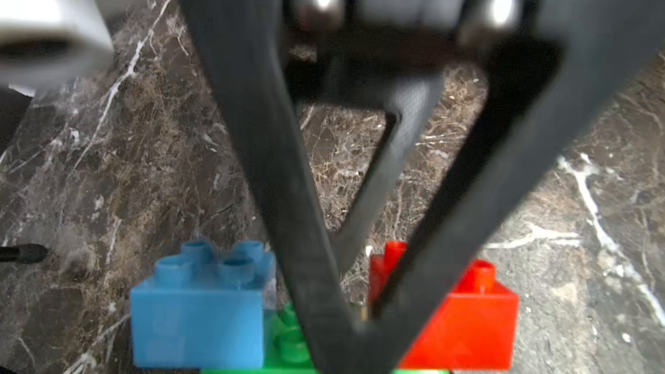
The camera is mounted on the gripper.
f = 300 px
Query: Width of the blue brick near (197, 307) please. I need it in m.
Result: approx. 0.031 m
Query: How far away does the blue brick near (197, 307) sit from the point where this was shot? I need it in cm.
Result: approx. 7.2 cm
